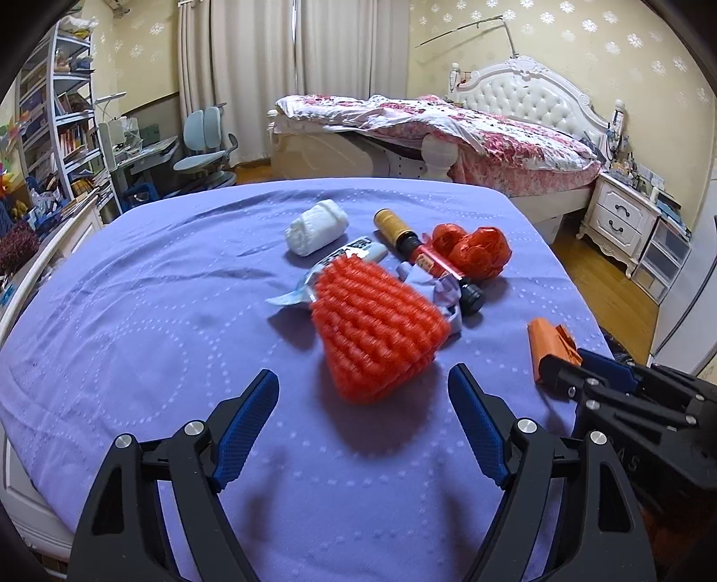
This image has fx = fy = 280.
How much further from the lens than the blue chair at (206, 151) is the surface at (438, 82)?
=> 53.0 cm
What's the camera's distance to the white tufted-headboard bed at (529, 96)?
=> 156.2 cm
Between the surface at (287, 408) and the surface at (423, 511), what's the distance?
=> 9.2 cm
